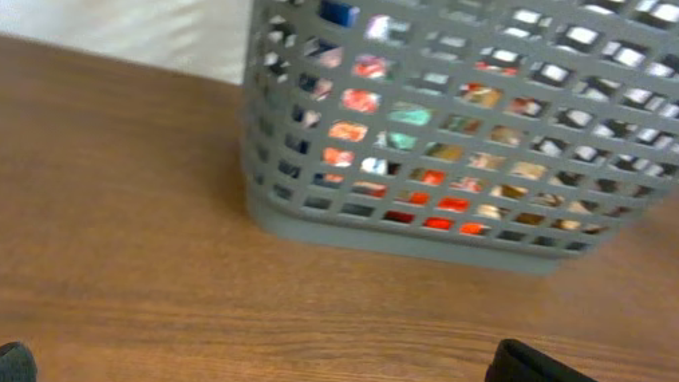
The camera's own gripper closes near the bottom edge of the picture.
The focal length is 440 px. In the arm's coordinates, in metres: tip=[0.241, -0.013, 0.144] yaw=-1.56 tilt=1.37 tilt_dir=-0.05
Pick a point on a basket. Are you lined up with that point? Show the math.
Basket: at (474, 99)
Where the gripper would land if lowered vertically: below the image
Error right in the image ≈ 0.134 m
Error up in the image ≈ 0.218 m
Image right, in the arm's axes = (cos(yaw), sin(yaw)) = (cos(-1.56), sin(-1.56)) = (0.011, -1.000)
Image up, in the arm's axes = (-sin(yaw), cos(yaw)) = (1.000, 0.011)
Move = error right · image right + error up · image up = 0.134 · (0.011, -1.000) + 0.218 · (1.000, 0.011) = (0.219, -0.132) m
Target = tip + move = (0.241, -0.013) + (0.219, -0.132) = (0.460, -0.145) m
Length of the move = √(0.219² + (-0.132)²) = 0.256 m
Lined up (within 0.02 m)? 0.256 ≥ 0.02, so no
